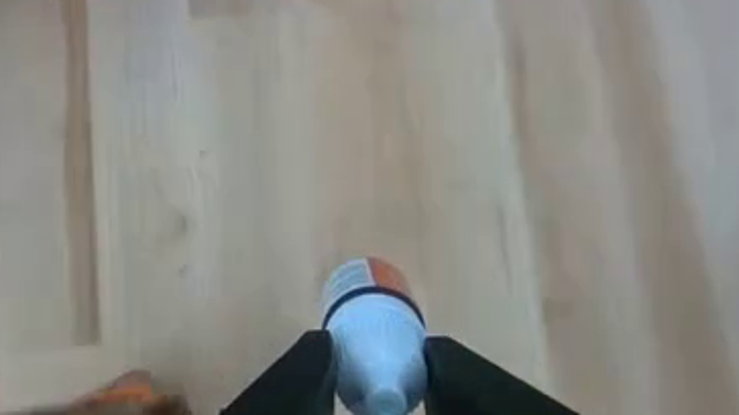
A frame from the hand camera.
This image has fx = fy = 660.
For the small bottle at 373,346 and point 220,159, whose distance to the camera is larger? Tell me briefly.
It's point 220,159.
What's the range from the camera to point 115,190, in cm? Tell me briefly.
I'd estimate 26.2 centimeters.
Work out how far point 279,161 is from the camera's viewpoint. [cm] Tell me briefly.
Estimated at 27.4 centimeters.
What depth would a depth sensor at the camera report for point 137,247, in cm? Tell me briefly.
The depth is 25.9 centimeters.
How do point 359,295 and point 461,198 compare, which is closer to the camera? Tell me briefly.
Point 359,295 is nearer.
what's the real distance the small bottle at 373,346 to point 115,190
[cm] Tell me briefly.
Around 19.3 centimeters, point to point.
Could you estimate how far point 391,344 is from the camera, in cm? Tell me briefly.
Roughly 10.3 centimeters from the viewpoint.
